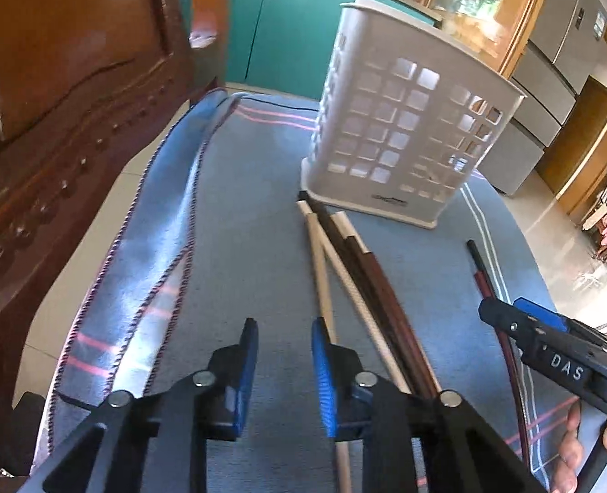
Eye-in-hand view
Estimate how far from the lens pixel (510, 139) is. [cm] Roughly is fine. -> 121 centimetres
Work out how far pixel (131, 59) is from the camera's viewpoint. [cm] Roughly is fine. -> 9 centimetres
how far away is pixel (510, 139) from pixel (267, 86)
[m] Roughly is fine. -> 1.41 metres
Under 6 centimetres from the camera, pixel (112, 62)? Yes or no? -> No
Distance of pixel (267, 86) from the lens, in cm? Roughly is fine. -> 129 centimetres
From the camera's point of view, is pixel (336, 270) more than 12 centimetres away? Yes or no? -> Yes
